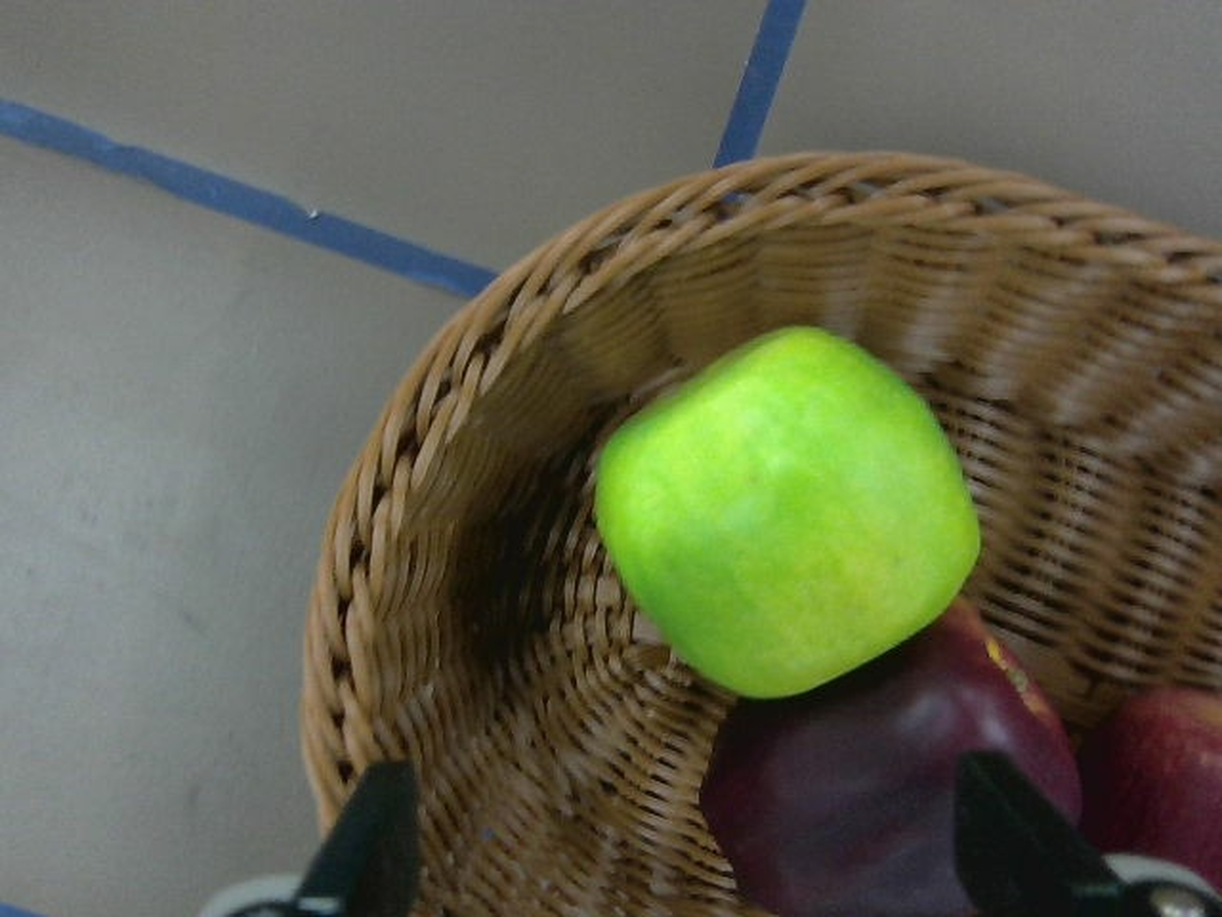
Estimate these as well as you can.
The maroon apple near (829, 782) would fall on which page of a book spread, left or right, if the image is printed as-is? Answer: right
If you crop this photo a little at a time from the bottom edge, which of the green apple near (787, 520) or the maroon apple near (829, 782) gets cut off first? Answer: the maroon apple
